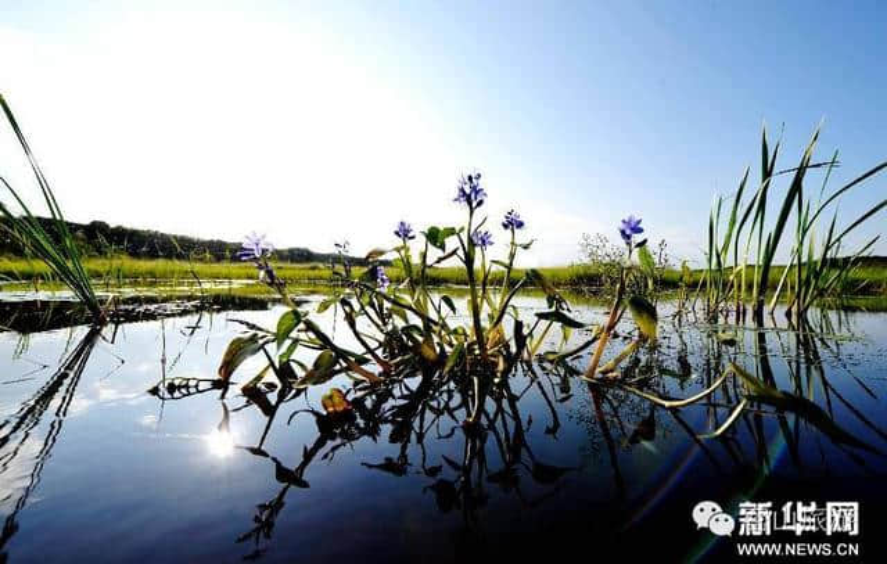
Depth of the green leaf at (797,408) from the viewer?
About 484 millimeters
